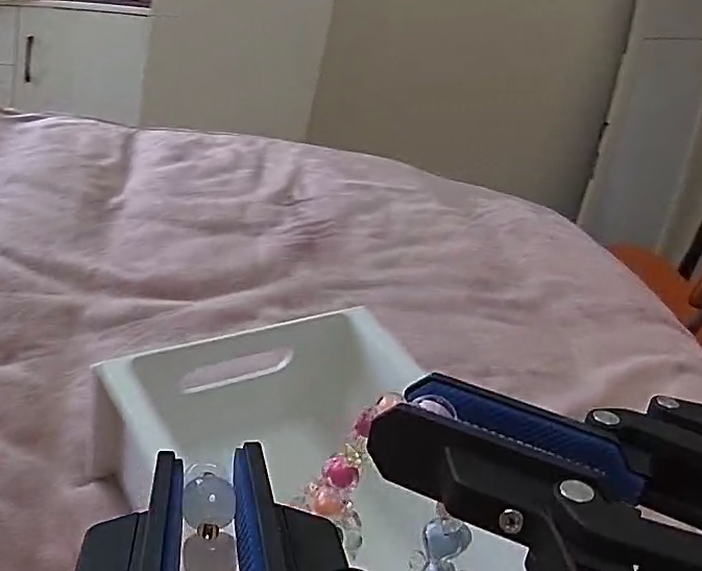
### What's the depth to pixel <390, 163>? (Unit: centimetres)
95.4cm.

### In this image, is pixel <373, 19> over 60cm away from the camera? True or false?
True.

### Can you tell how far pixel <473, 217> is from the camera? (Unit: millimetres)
865mm.

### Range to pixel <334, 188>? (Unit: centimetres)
80.4cm.

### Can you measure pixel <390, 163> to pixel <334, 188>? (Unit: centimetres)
18.2cm.

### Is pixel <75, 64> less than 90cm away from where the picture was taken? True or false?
False.

